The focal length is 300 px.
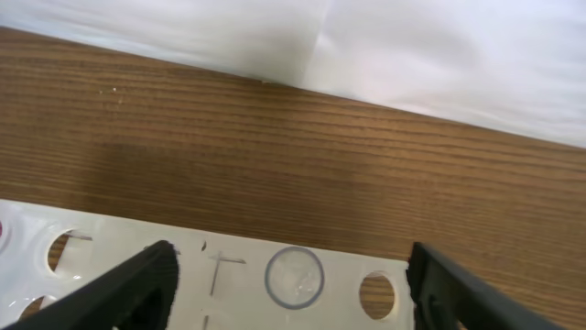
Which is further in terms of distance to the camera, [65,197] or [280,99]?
[280,99]

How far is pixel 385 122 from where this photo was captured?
0.27 meters

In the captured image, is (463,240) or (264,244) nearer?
(264,244)

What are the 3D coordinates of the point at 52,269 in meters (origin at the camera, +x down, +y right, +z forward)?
(0.063, -0.149, 0.186)

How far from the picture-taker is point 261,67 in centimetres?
24.8

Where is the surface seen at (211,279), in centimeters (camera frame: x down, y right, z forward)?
(7.3, -5.2, 19.5)

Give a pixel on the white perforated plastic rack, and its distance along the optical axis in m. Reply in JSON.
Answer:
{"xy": [221, 269], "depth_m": 0.198}

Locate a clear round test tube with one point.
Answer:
[293, 276]

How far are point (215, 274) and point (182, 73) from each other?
16.5cm

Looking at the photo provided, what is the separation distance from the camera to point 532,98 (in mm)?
237

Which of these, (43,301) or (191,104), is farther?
(191,104)

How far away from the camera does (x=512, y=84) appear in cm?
22.7

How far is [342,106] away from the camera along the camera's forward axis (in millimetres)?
264

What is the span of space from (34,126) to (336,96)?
236mm

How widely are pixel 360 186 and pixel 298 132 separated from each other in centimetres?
6.6

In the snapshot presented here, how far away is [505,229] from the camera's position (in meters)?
0.24

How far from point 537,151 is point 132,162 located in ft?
1.16

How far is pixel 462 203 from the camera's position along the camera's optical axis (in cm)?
24.6

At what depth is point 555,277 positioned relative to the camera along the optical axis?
0.23m
